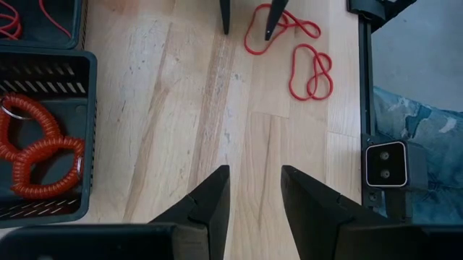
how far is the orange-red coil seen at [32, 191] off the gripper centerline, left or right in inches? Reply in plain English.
Compared with the fingertips, the orange-red coil seen at [32, 191] sits off to the side by 6.2 in left.
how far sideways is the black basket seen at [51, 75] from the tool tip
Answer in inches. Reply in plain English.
The lateral move that lines the hand up with the black basket seen at [51, 75] is 5.8 in left.
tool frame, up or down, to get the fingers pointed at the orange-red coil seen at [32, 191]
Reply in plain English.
In the end effector's frame, pointing straight at the orange-red coil seen at [32, 191] requires the gripper to move down.
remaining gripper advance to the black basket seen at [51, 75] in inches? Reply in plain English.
To be level with the black basket seen at [51, 75], the gripper must still advance 3.2 in.
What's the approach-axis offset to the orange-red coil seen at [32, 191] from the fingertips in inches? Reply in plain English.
For the fingertips to be even with the orange-red coil seen at [32, 191], the arm must advance 1.9 in.
